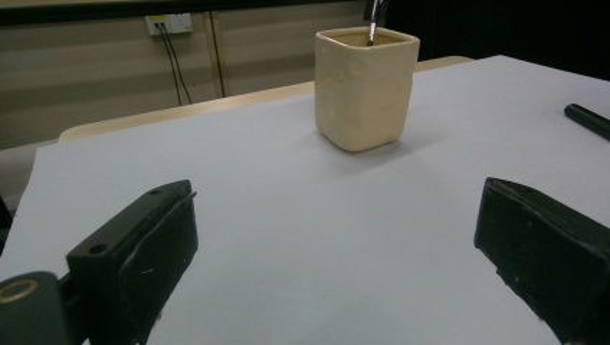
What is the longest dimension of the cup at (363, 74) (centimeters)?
13.4 centimeters, roughly.

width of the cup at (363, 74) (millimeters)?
Approximately 95 millimeters.

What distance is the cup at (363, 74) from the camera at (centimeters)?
Estimated at 27.3 centimeters.

